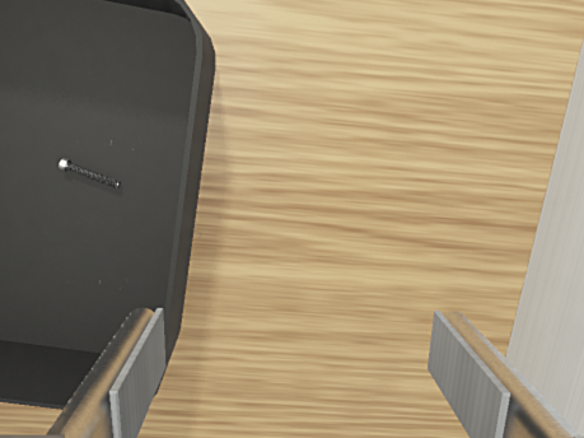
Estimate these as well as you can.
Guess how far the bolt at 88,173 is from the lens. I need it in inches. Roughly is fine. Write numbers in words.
eight inches

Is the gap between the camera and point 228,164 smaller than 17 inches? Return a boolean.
true

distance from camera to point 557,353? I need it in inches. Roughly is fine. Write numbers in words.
eleven inches

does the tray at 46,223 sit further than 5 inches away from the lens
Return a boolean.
true

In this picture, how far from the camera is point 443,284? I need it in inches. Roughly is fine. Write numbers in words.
nine inches

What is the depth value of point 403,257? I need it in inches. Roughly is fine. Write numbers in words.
nine inches

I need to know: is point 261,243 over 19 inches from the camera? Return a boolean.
false

